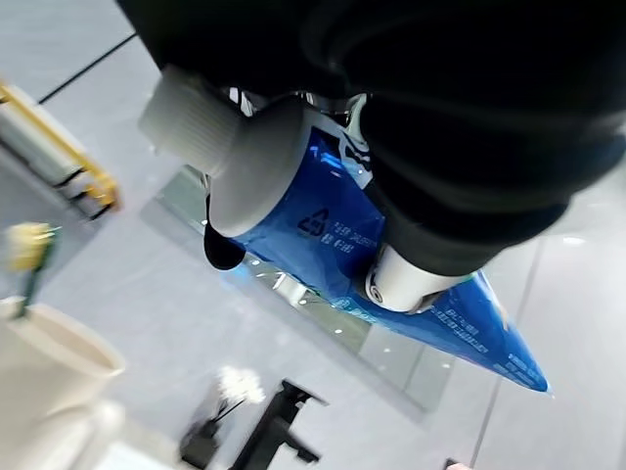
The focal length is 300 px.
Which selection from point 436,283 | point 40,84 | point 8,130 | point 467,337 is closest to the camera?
point 436,283

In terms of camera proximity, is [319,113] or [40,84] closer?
[319,113]

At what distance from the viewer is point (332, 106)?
106 millimetres

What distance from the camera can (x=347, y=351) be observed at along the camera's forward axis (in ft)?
2.183

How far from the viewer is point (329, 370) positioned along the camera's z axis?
0.635m

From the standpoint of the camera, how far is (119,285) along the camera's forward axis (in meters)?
0.468

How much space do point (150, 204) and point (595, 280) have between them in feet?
5.308

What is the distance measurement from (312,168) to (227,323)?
0.502 metres

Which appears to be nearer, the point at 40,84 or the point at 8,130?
the point at 8,130

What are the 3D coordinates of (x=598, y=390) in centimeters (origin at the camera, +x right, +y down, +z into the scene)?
(105.8, 52.0, 114.3)

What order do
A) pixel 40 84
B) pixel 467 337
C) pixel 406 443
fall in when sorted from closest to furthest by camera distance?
pixel 467 337 → pixel 40 84 → pixel 406 443

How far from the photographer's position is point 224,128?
8.2 centimetres

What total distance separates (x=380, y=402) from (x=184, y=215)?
1.879 ft

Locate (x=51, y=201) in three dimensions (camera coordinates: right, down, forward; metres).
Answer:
(-0.385, -0.074, 0.439)

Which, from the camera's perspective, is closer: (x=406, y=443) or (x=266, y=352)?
(x=266, y=352)

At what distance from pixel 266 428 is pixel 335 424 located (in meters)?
0.188

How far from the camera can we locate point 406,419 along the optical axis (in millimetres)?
720

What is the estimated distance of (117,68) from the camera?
1.639 feet

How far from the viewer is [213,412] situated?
51.1 cm

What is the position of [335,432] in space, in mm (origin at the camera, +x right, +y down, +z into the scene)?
(35, 365, 622)

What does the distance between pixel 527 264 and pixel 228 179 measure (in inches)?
49.62

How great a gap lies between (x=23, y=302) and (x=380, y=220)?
0.241 metres

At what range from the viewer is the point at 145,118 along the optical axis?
0.262 feet
